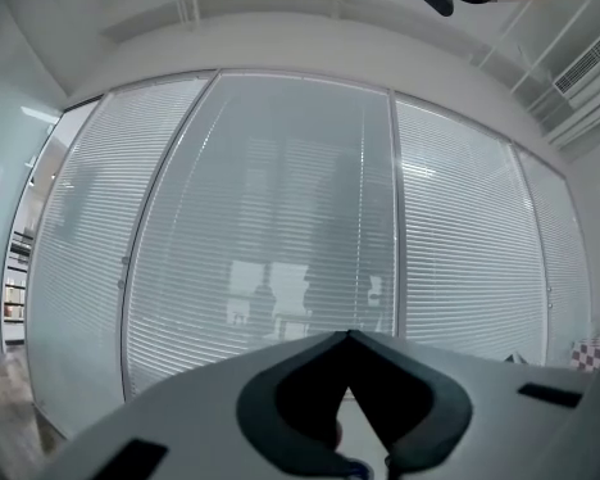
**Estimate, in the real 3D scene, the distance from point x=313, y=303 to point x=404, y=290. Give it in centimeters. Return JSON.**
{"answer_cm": 33.2}

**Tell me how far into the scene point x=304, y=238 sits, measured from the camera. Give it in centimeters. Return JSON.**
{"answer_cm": 68.1}

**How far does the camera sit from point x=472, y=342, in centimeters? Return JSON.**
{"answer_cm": 53.8}

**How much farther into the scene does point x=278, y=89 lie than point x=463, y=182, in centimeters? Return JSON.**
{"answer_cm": 15.7}

